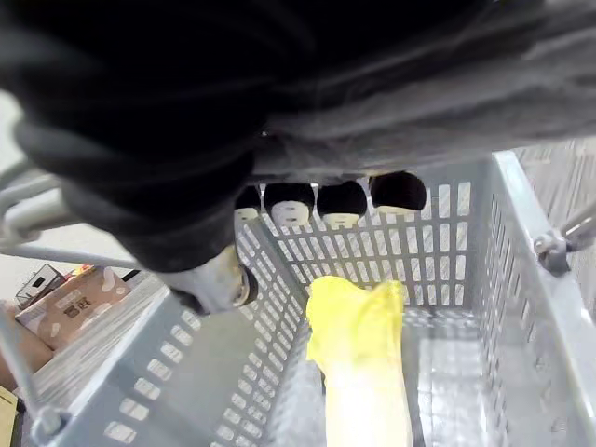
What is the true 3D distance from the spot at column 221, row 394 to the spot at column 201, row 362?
Best guess: 39 millimeters.

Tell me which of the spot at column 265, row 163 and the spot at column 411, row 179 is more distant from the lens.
That would be the spot at column 411, row 179.

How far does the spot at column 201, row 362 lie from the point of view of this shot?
236 millimeters, roughly.

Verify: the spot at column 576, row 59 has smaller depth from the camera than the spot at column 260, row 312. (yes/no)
yes

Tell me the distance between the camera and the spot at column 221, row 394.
The spot at column 221, row 394 sits about 249 millimeters away.

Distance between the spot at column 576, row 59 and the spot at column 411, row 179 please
It comes to 69 millimeters.

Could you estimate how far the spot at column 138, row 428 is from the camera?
That's 182 millimeters.

